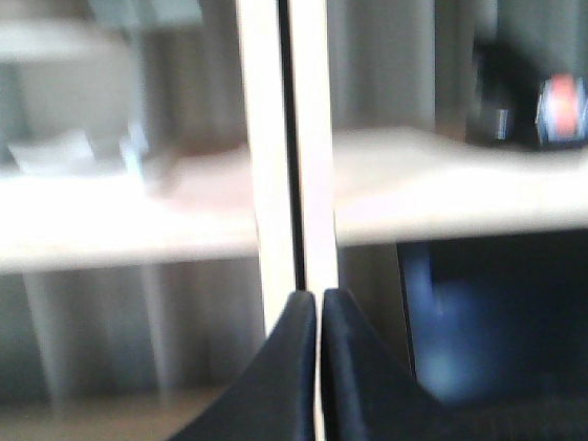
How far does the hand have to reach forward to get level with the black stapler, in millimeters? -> about 266 mm
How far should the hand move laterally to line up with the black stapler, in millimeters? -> 160 mm right
